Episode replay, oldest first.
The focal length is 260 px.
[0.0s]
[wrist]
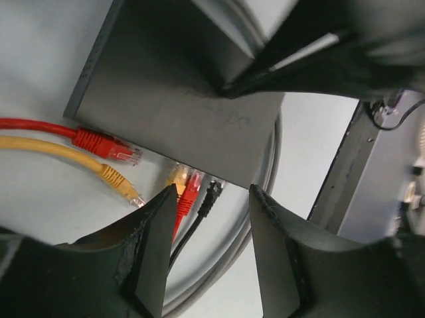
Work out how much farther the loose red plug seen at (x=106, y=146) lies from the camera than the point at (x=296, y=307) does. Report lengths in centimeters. 8.7cm
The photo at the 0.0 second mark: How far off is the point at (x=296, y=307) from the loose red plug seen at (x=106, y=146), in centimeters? 13.5cm
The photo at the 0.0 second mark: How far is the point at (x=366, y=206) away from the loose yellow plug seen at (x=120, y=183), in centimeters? 54.5cm
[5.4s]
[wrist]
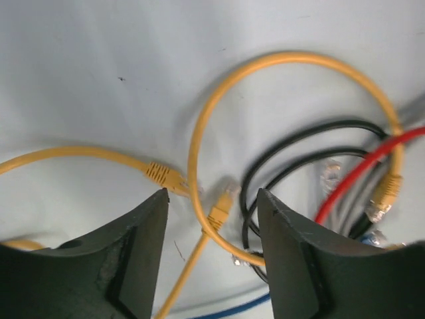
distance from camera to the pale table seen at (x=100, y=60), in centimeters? 14.5cm
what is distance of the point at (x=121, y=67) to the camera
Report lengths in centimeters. 14.8cm
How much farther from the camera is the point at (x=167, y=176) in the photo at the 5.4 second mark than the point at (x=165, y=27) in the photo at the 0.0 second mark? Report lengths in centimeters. 2.4cm
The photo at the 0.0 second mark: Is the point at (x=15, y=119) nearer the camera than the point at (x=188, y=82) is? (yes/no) yes
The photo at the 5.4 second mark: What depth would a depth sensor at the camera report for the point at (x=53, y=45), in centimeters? 14.0cm
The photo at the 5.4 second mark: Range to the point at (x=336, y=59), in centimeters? 15.7cm
